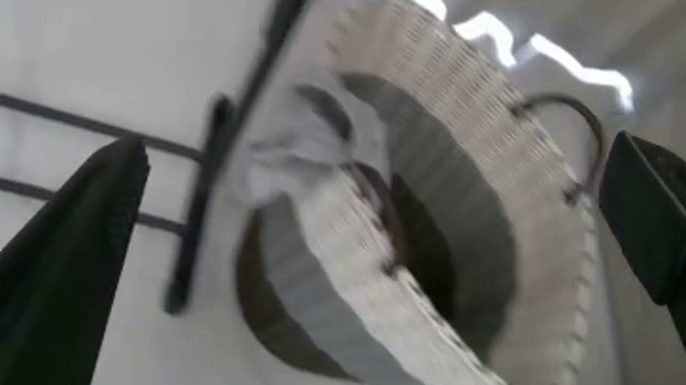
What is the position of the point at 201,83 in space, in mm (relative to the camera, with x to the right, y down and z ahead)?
(-271, -208, 1157)

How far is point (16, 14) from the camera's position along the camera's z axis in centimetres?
106.7

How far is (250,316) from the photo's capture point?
3.233 feet

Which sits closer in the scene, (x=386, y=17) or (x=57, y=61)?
(x=386, y=17)

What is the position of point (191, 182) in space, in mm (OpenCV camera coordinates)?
(-266, -19, 1069)

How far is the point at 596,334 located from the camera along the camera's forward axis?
127.9 centimetres

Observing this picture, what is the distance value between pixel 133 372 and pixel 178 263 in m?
0.178

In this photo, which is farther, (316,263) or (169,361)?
(169,361)

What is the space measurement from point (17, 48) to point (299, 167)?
71.1cm

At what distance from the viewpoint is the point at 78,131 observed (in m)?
1.024

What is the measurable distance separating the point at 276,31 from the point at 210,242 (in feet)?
1.598

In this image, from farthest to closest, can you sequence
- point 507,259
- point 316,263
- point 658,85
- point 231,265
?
point 658,85
point 231,265
point 507,259
point 316,263

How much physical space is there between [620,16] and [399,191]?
2.549 feet

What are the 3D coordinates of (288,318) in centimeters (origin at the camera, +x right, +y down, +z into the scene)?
(-7.9, 17.9, 87.8)

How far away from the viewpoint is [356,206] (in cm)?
63.0

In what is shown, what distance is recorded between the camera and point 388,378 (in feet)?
2.637

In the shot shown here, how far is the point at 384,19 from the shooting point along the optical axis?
0.842m

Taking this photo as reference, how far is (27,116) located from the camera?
1.000 m

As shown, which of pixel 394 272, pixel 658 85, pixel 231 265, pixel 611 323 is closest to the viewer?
pixel 394 272

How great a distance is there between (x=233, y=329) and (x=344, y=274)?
0.363 m

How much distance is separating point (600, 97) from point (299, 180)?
1209 millimetres

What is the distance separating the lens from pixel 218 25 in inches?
48.24

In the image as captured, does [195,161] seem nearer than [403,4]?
No
